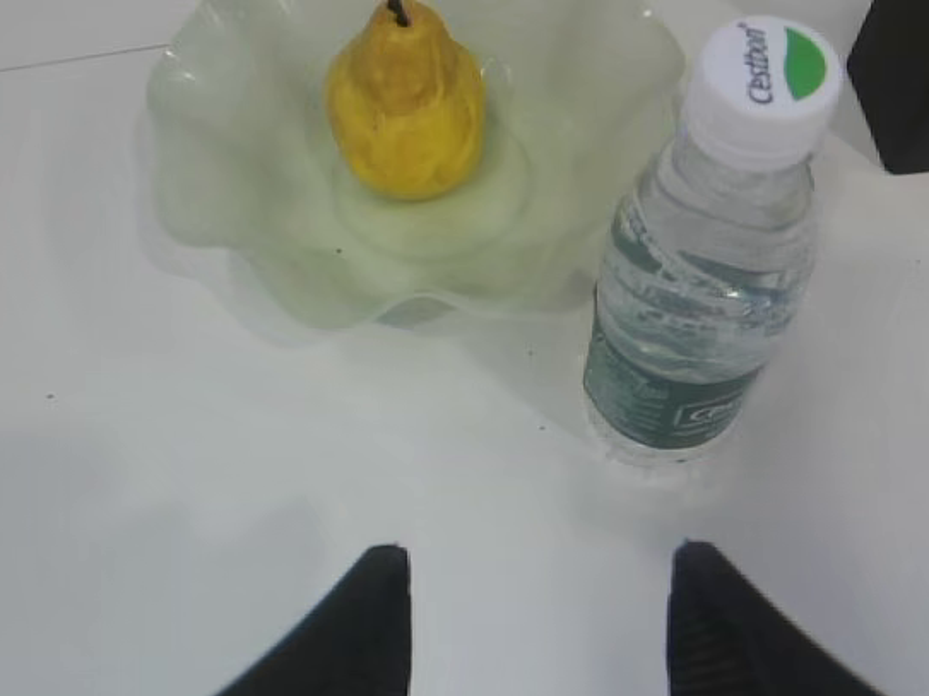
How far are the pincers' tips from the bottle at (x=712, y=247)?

11.8 centimetres

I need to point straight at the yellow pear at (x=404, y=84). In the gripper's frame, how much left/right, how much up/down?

4.9 centimetres to the left, 6.3 centimetres up

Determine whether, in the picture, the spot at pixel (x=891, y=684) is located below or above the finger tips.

below

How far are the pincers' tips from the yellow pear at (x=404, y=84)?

25.4 centimetres

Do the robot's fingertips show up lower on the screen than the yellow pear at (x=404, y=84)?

yes

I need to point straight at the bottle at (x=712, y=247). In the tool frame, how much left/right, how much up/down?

4.4 centimetres to the right, 2.9 centimetres up

